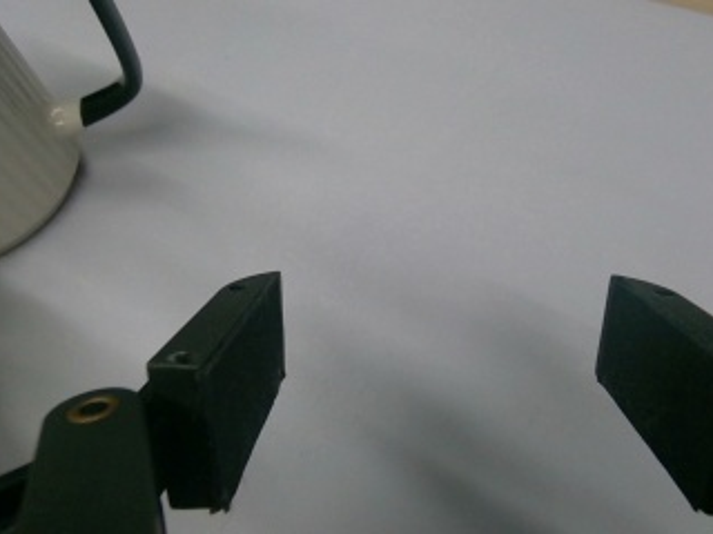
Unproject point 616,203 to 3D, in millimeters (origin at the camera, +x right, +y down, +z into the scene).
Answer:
(95, -23, 170)

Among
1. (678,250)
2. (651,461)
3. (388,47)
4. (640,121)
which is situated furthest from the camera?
(388,47)

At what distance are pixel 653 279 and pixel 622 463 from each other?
63 millimetres

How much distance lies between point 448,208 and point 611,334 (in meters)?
0.091

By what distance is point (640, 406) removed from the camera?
83 millimetres

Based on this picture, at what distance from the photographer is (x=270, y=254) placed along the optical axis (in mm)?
171

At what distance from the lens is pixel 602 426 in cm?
13.0

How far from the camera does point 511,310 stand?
0.497 feet

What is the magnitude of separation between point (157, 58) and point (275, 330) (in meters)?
0.188

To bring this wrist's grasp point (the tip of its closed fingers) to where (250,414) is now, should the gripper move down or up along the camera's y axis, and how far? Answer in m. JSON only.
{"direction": "down", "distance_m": 0.019}

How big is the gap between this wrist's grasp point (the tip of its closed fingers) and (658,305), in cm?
4.7

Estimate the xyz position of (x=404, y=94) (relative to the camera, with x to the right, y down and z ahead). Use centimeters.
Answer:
(2.1, -7.5, 20.9)

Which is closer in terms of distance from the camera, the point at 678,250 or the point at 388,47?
the point at 678,250

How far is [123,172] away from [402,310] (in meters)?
0.124

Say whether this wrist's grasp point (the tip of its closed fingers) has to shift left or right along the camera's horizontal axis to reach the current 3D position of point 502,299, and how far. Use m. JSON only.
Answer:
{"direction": "right", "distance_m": 0.030}

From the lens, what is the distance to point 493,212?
17.2 cm

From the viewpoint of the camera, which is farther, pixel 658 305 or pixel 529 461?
pixel 529 461

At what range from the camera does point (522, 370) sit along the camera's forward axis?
0.462 feet

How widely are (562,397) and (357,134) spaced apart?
0.126 metres

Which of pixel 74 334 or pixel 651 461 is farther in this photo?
pixel 74 334

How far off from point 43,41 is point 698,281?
0.299 m

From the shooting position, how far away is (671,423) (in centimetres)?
7.5

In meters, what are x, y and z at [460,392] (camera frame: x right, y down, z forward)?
(0.030, 0.037, 0.139)

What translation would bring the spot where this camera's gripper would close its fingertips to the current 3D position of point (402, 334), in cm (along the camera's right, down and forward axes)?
(-0.3, 1.5, 3.9)

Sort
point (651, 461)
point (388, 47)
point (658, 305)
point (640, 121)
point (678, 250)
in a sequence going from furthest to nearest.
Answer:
point (388, 47), point (640, 121), point (678, 250), point (651, 461), point (658, 305)

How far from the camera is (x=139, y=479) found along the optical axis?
0.053 m

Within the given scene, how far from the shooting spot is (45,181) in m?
0.173
